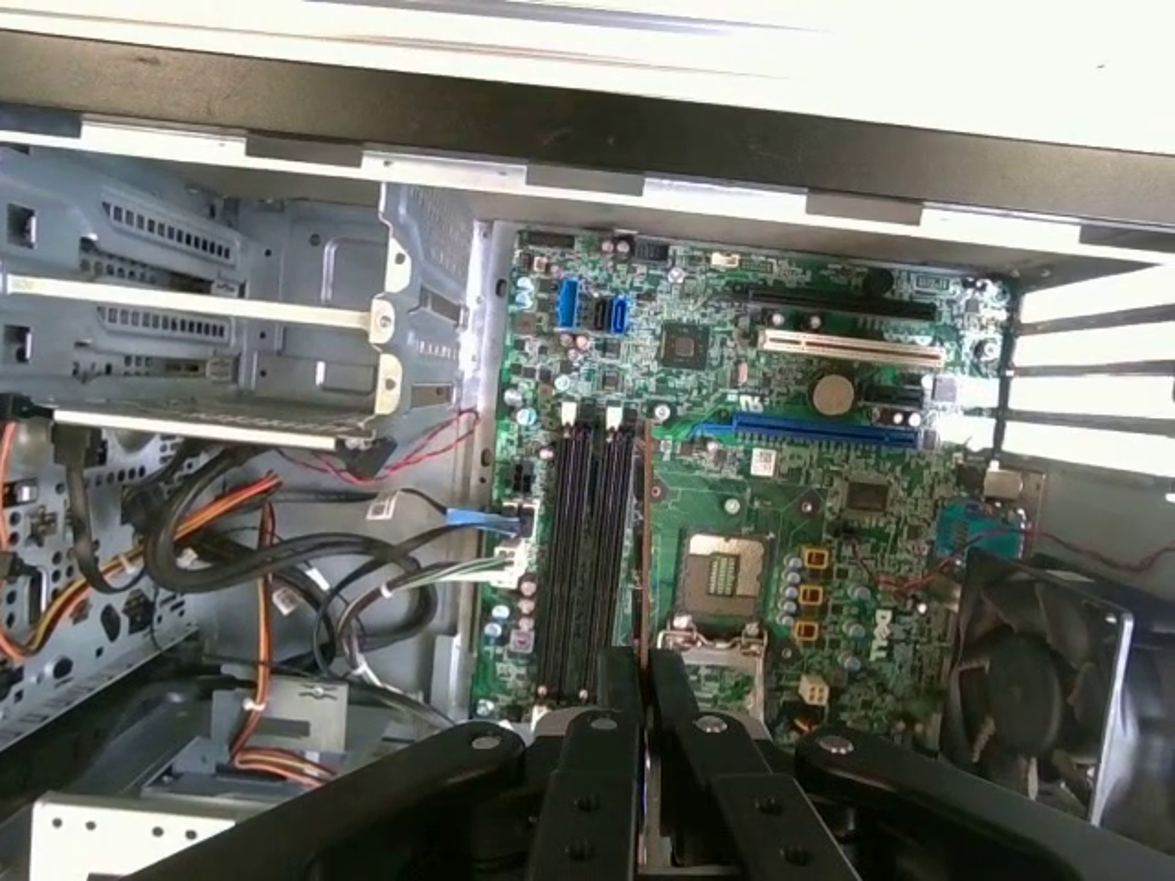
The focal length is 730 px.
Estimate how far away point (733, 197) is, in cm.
19.8
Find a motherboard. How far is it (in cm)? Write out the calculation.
Location: (740, 432)
Edges: (494, 471), (981, 511)
Apparent size = √((981 - 494)² + (511 - 471)²) = 489 px
Physical size ≈ 23.9 cm
Distance = focal length · physical size / apparent size = 730 · 23.9 / 489 = 35.7 cm
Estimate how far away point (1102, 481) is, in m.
0.283
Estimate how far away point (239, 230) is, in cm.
35.8
